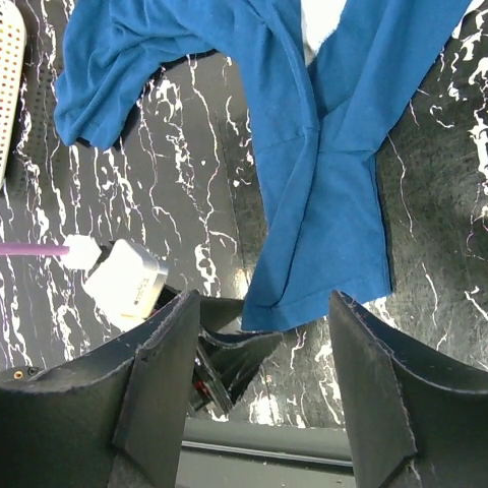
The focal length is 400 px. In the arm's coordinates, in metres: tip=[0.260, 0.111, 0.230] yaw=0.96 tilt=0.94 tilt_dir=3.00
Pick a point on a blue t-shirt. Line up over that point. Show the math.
Blue t-shirt: pixel (314, 203)
Going straight down, the gripper lands at: (403, 256)
Error right in the image ≈ -0.078 m
Error up in the image ≈ 0.045 m
Image right, in the arm's axes = (cos(yaw), sin(yaw)) = (cos(0.96), sin(0.96)) = (0.574, 0.819)
Image up, in the arm's axes = (-sin(yaw), cos(yaw)) = (-0.819, 0.574)
Move = error right × image right + error up × image up = -0.078 × (0.574, 0.819) + 0.045 × (-0.819, 0.574) = (-0.082, -0.038) m
New position = tip + move = (0.260, 0.111) + (-0.082, -0.038) = (0.178, 0.073) m
Length of the move = √((-0.082)² + (-0.038)²) = 0.090 m
Lined up already (within 0.02 m)? 0.090 ≥ 0.02, so no
